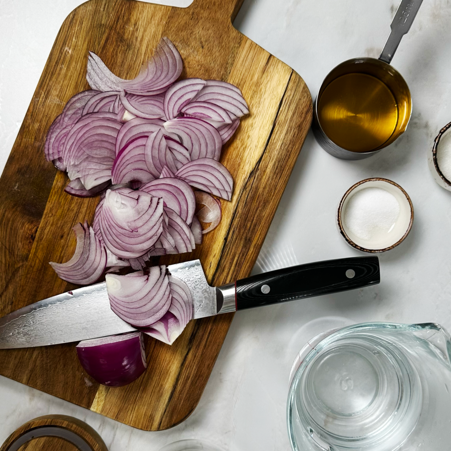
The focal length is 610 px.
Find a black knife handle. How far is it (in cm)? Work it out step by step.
Position in the image: (307, 280)
Endpoints: (237, 294), (378, 267)
Size in the image = √((378 - 237)² + (294 - 267)²) = 144 px
Actual size ≈ 10.7 cm
Depth = focal length · actual size / size in the image = 610 · 10.7 / 144 = 45.3 cm
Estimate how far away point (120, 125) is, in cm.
46.9
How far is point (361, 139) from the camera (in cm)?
48.5
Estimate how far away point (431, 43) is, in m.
0.514
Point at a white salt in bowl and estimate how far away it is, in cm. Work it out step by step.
Position in the image: (375, 215)
Endpoints: (340, 232), (409, 197)
Size in the image = √((409 - 340)² + (232 - 197)²) = 77 px
Actual size ≈ 6.2 cm
Depth = focal length · actual size / size in the image = 610 · 6.2 / 77 = 49.1 cm
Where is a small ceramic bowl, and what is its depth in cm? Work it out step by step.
Position in the image: (393, 231)
Endpoints: (350, 244), (404, 191)
Size in the image = √((404 - 350)² + (244 - 191)²) = 76 px
Actual size ≈ 6.1 cm
Depth = focal length · actual size / size in the image = 610 · 6.1 / 76 = 49.0 cm
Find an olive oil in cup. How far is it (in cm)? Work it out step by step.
Position in the image: (358, 112)
Endpoints: (328, 85), (388, 139)
Size in the image = √((388 - 328)² + (139 - 85)²) = 81 px
Actual size ≈ 6.5 cm
Depth = focal length · actual size / size in the image = 610 · 6.5 / 81 = 49.0 cm
